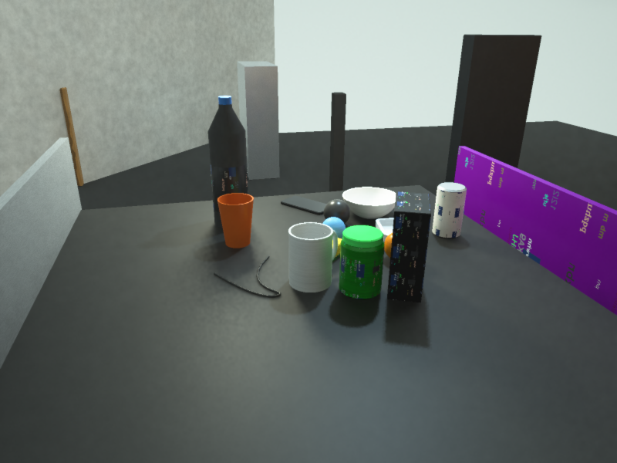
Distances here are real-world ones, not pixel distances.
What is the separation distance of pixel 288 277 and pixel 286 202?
420mm

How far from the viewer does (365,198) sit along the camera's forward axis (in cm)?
133.6

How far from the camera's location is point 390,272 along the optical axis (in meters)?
0.869

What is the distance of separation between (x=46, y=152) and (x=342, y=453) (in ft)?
3.065

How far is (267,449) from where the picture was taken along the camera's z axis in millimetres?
575

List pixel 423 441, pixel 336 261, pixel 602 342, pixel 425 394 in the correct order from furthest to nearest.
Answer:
1. pixel 336 261
2. pixel 602 342
3. pixel 425 394
4. pixel 423 441

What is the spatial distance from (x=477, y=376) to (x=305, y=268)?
349mm

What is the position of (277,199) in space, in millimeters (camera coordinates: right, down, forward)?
(-90, -93, 1396)

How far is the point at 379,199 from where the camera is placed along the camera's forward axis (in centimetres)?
132.9

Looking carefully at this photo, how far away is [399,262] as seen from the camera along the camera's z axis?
0.858 m

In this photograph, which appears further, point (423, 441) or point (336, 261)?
point (336, 261)

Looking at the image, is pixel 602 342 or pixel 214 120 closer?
pixel 602 342

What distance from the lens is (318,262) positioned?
2.923ft

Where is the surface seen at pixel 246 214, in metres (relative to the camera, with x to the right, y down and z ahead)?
(-0.136, -0.038, 1.060)

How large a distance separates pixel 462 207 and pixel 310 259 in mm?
437

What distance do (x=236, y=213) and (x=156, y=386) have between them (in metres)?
0.458

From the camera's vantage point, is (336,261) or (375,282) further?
(336,261)

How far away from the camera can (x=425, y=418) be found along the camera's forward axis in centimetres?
62.2

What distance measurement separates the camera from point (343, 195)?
1.272 metres

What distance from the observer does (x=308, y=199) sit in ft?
4.506

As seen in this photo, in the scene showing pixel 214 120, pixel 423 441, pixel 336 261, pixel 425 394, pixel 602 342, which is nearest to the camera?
pixel 423 441

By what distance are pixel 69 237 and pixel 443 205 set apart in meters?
0.878

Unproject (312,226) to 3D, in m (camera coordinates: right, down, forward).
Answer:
(0.008, -0.010, 0.946)
